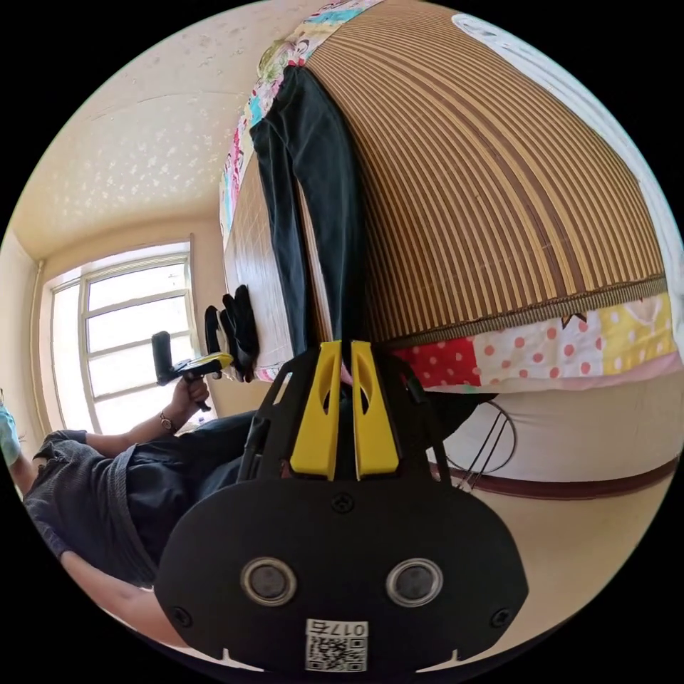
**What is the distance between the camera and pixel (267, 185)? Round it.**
18 inches

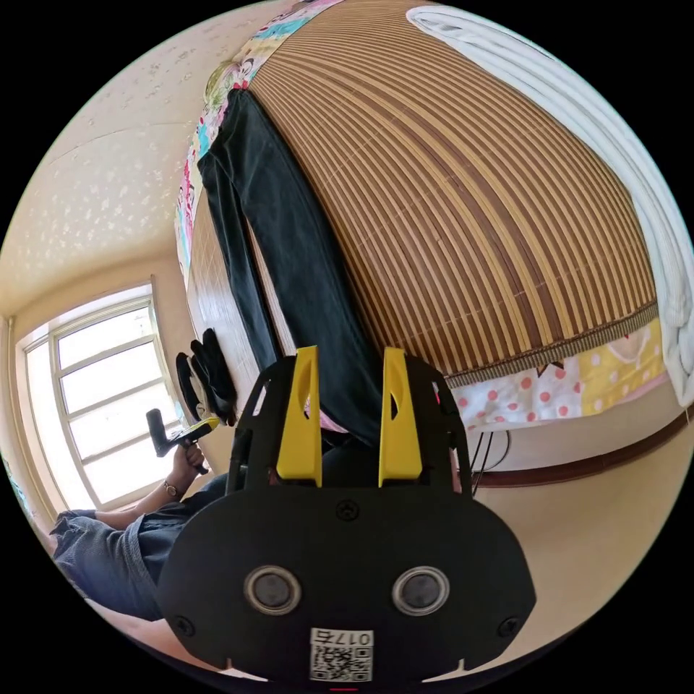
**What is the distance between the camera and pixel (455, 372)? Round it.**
6 inches

